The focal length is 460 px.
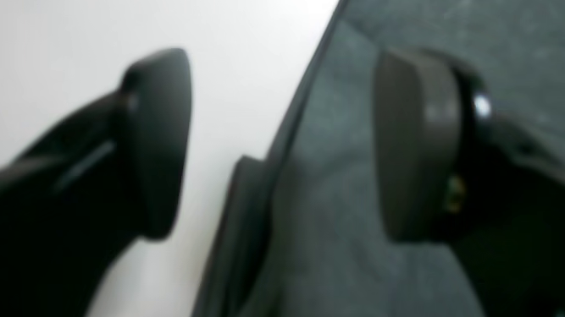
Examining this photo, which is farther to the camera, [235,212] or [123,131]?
[235,212]

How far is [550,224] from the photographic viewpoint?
0.067m

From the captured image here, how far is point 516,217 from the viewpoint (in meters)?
0.074

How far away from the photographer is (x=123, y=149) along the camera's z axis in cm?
8.1

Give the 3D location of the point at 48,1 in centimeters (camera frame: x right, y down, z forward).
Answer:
(-8.9, -6.0, 17.1)

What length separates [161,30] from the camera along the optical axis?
17.5 centimetres

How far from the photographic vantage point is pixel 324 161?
0.173m

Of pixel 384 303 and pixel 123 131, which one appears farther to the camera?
pixel 384 303

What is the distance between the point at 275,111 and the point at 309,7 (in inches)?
1.73

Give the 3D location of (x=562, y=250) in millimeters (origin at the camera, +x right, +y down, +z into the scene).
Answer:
(39, 13, 65)

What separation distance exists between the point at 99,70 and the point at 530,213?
0.156 metres

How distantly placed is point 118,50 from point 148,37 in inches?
0.49

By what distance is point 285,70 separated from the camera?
0.180 metres

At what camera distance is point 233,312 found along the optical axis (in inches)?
6.78

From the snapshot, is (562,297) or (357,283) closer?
(562,297)

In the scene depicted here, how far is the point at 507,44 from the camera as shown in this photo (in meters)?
0.189

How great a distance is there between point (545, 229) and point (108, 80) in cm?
15.6

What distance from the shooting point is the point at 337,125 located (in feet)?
0.576

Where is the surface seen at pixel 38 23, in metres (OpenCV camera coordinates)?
(-0.093, -0.052, 0.171)

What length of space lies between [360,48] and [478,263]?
11.4cm

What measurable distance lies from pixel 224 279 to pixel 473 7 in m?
0.149
